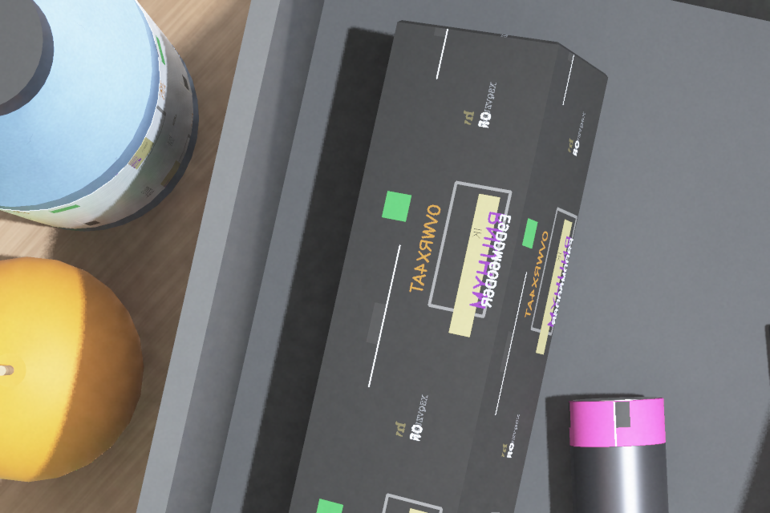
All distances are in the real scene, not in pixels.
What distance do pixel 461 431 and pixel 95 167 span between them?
4.57 inches

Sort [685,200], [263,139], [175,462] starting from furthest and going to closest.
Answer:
[685,200]
[263,139]
[175,462]

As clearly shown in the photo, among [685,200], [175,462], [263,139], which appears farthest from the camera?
[685,200]

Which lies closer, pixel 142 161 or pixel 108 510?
pixel 142 161

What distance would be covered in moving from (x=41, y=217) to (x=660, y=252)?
174 millimetres

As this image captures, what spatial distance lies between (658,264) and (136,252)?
0.483 ft

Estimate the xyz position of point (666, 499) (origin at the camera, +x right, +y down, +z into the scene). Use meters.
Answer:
(0.076, 0.066, 0.534)

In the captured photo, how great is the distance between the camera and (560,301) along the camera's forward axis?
0.555 meters

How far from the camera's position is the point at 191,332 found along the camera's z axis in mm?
439

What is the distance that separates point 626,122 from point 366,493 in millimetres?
132

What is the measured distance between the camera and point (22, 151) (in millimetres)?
445

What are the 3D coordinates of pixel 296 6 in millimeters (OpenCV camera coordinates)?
(-22, -61, 482)

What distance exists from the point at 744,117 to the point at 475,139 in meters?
0.092

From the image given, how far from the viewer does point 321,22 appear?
1.834 ft

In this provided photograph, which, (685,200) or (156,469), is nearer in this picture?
(156,469)

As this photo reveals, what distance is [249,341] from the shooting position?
21.87 inches

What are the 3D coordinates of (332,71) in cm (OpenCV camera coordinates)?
(-1.5, -5.2, 55.8)

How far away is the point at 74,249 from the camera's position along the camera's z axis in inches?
22.06

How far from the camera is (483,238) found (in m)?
0.504

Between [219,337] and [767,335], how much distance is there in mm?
168

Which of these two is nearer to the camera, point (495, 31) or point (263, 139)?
point (263, 139)

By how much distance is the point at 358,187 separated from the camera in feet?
1.827

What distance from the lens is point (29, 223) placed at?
561mm
